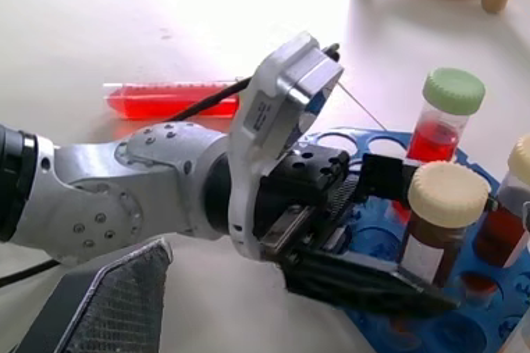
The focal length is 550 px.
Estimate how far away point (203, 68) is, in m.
0.49
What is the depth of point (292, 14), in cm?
59.7
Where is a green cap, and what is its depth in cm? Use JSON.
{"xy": [454, 89], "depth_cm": 29.8}
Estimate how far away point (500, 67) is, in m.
0.59
